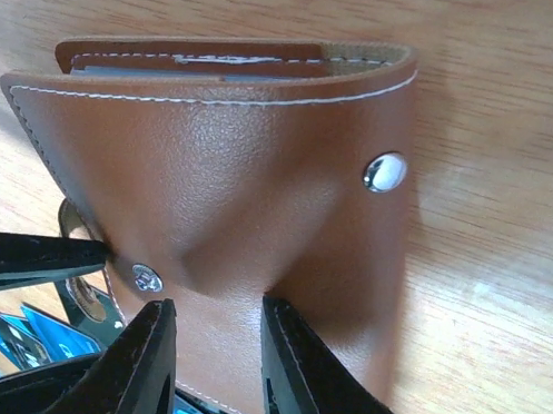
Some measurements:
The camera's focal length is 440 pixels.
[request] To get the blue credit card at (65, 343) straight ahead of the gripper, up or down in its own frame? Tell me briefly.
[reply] The gripper should go down.
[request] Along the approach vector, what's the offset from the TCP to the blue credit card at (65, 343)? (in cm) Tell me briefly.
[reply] I'd say 8.7 centimeters.
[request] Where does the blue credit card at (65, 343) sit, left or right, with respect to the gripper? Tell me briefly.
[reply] That's left.
